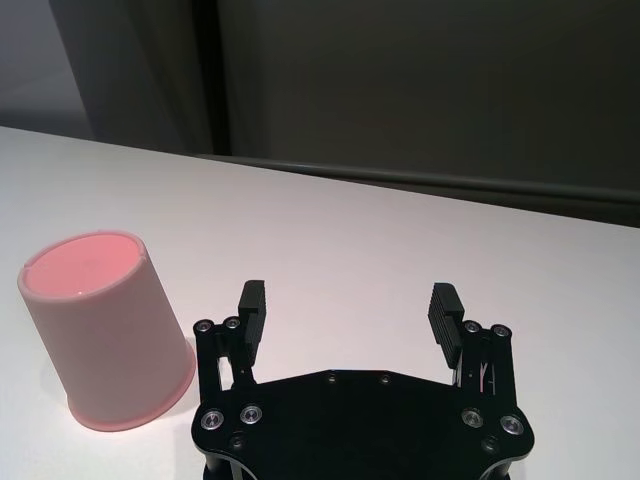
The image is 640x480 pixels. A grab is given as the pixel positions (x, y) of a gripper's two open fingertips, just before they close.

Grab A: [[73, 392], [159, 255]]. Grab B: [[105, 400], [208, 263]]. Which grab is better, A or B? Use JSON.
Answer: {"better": "A", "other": "slips"}

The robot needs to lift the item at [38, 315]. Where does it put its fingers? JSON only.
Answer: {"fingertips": [[14, 353], [182, 283]]}

